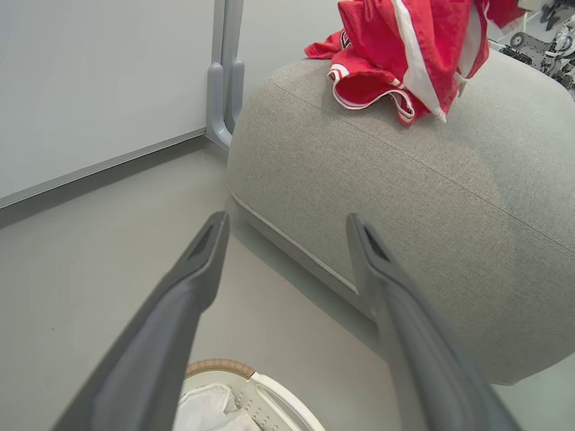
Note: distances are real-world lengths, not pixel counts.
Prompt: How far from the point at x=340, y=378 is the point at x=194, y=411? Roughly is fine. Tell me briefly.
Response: ~0.24 meters

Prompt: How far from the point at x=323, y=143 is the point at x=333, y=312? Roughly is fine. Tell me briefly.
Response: ~0.32 meters

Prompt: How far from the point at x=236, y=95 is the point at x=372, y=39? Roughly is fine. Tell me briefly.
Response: ~0.46 meters

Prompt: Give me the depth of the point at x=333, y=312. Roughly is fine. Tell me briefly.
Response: Maybe 0.55 meters.

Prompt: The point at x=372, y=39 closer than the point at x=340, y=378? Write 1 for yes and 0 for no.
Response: 1

